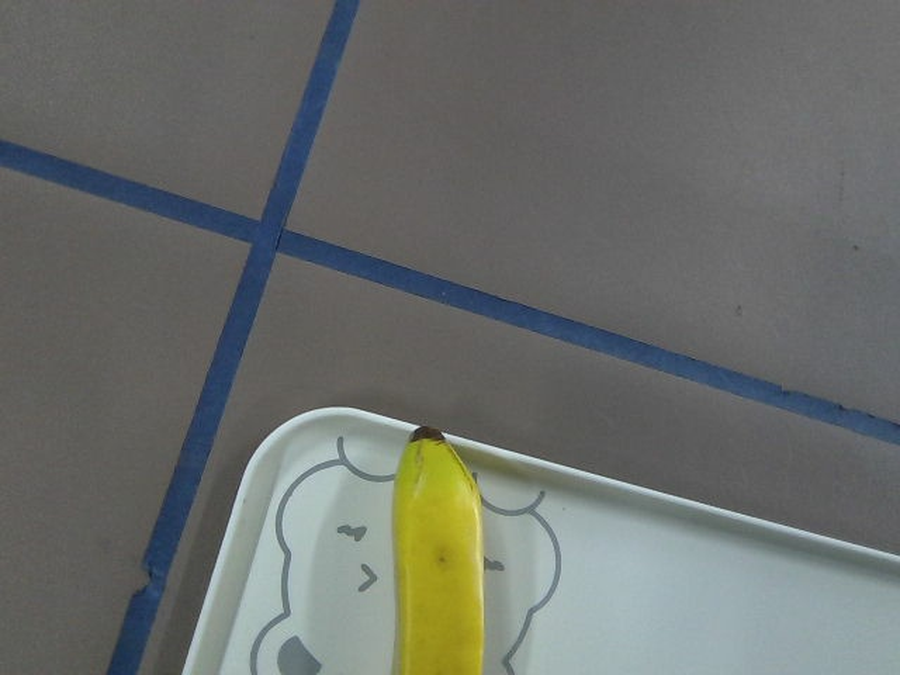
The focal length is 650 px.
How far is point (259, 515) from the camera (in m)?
0.24
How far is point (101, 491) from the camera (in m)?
0.24
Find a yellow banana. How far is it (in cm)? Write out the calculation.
Location: (439, 549)
Opposite edges: (394, 551), (481, 551)
Apparent span = 481 - 394 = 87 px
Real span ≈ 2.9 cm
Depth = focal length * real span / apparent span = 650 * 2.9 / 87 = 21.7 cm
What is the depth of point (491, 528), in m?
0.26
